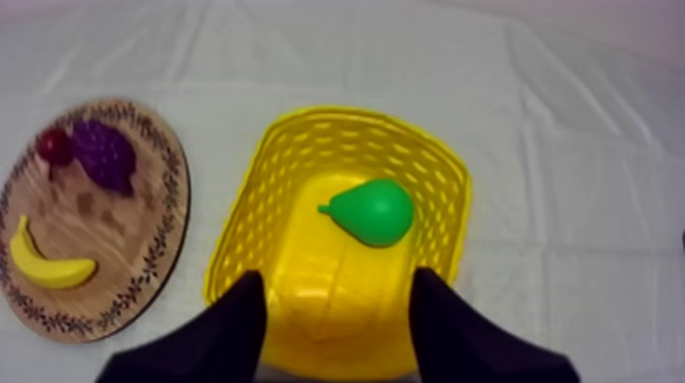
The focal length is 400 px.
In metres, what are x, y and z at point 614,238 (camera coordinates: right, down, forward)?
(0.320, 0.056, 0.409)

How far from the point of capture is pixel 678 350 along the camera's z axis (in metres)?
0.355

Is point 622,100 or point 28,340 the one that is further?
point 622,100

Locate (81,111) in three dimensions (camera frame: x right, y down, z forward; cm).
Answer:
(-35.6, -10.7, 42.2)

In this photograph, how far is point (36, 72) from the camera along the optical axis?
45.3 centimetres

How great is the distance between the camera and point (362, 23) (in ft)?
1.642

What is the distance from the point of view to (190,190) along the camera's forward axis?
398 mm

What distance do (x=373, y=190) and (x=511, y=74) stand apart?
0.920 feet

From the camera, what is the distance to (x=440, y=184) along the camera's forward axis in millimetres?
355

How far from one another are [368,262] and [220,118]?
0.234m

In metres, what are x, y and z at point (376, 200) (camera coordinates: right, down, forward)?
(0.021, 0.006, 0.355)

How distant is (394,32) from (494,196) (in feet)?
0.830

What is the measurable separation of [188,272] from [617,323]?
0.480 meters

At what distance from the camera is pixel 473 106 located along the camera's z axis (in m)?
0.462

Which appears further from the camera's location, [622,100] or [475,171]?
[622,100]

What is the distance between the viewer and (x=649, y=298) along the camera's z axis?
15.00 inches

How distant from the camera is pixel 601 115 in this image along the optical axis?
47.6 cm

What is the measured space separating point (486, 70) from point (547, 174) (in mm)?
159

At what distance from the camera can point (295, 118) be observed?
0.323 meters

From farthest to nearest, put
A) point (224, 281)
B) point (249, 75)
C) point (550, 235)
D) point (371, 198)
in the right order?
point (249, 75), point (550, 235), point (371, 198), point (224, 281)

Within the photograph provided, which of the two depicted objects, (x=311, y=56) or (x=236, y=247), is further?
(x=311, y=56)

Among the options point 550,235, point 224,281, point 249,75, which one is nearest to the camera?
point 224,281

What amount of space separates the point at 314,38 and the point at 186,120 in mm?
194
